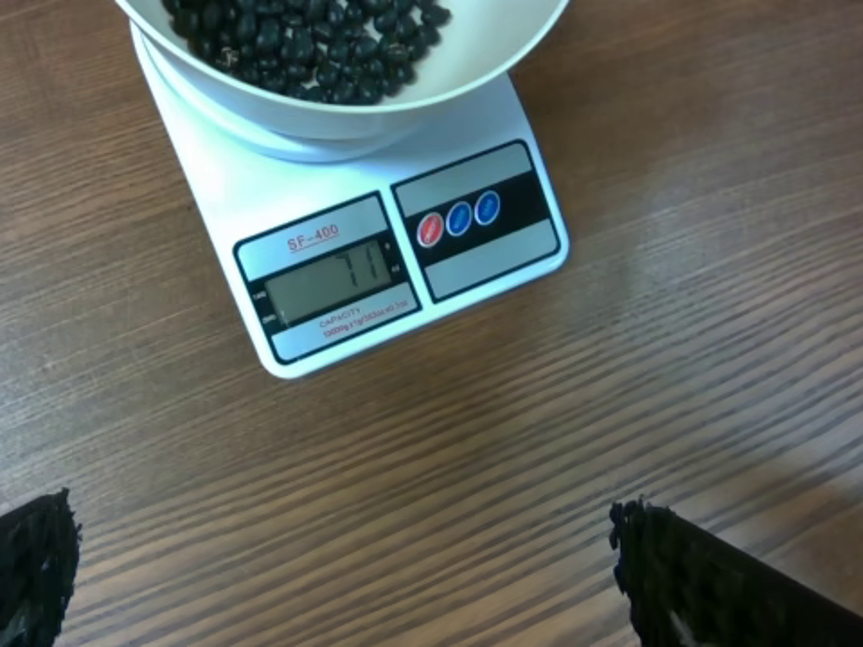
How much approach distance remains between the fingertips and the white scale near (373, 241)? Answer in a sentence. -> Moving straight along its axis, the tool tip reaches the level of the white scale near (373, 241) after 17.2 centimetres.
L/R offset to the display near (346, 275) from the tips? Answer in a sentence. -> Lining my fingers up with the display near (346, 275) takes a sideways move of 0.6 centimetres left.
Determine the axial distance between the fingertips and the display near (346, 275). Answer in a sentence. -> To be level with the display near (346, 275), the gripper must still advance 16.4 centimetres.
For the white scale near (373, 241), what's the left/right correction for the gripper? Answer in a sentence. -> Laterally, the white scale near (373, 241) lies away from the gripper tips by 0.5 centimetres right.
